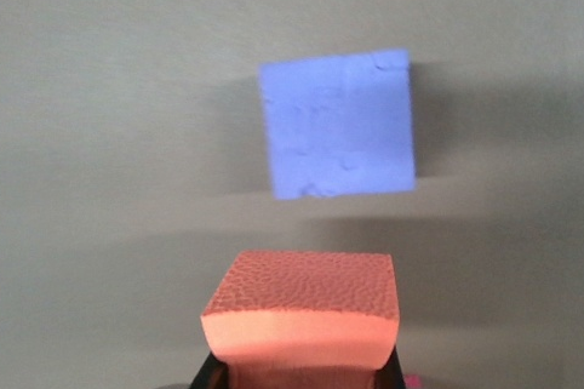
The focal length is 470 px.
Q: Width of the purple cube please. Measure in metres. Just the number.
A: 0.060
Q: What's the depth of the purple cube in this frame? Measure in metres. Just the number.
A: 0.195
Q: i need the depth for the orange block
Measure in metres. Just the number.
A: 0.144
